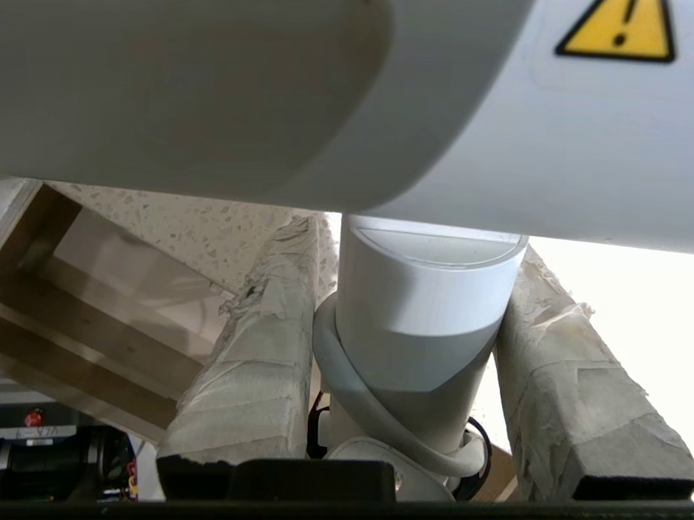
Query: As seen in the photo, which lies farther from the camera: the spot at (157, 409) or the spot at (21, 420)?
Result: The spot at (21, 420).
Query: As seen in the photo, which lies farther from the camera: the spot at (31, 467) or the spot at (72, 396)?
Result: The spot at (31, 467).
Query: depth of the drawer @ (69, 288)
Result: Approx. 75.9 centimetres.
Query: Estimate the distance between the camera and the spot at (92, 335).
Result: Approx. 73.6 centimetres.
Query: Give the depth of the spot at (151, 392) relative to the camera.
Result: Approx. 71.0 centimetres.
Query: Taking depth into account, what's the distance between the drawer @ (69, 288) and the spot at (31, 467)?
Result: Approx. 32.4 centimetres.
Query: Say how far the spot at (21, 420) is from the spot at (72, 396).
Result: Approx. 24.6 centimetres.
